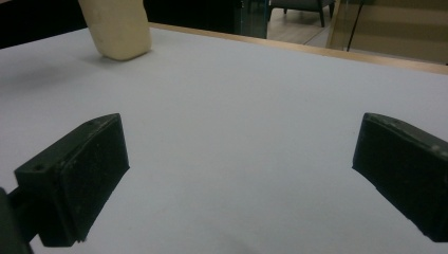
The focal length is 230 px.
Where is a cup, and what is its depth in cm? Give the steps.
Location: (116, 29)
Edges: (89, 30), (149, 30)
Size in pixels = 149 - 89 = 60 px
Actual size: about 10.1 cm
Distance = focal length * actual size / size in pixels = 230 * 10.1 / 60 = 38.7 cm
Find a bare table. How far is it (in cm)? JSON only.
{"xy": [238, 131], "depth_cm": 23.8}
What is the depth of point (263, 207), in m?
0.167
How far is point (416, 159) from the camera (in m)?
0.068
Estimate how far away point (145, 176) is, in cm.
19.7
